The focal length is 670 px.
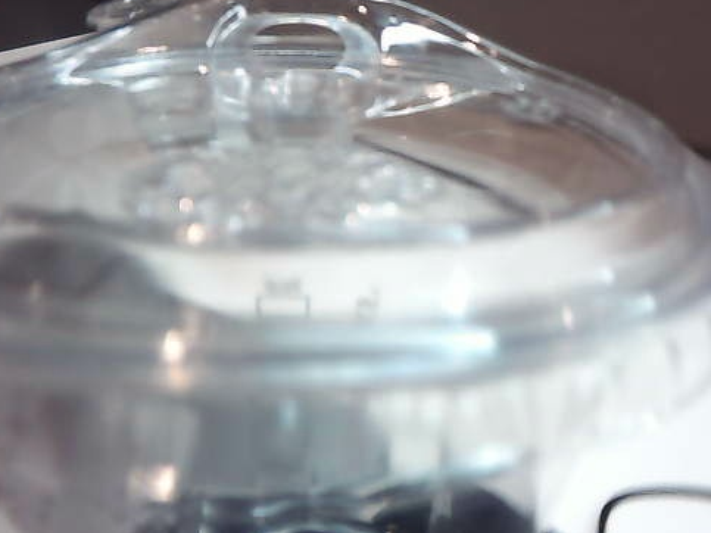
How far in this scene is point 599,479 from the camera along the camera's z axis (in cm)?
26.3

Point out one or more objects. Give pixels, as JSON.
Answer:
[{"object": "coffee cup", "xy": [315, 223]}]

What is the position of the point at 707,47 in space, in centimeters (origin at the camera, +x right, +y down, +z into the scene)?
(23.6, -14.7, 45.1)

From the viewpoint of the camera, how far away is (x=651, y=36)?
0.478 m

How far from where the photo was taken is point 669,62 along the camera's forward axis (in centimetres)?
47.6

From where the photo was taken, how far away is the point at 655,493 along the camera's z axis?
0.255m

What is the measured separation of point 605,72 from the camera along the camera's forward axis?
1.700 feet

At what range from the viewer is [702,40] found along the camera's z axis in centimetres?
45.1

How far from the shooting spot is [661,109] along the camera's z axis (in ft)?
1.628

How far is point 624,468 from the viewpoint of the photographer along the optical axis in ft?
0.875

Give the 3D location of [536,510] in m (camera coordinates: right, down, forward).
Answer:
(0.069, 0.093, 0.253)
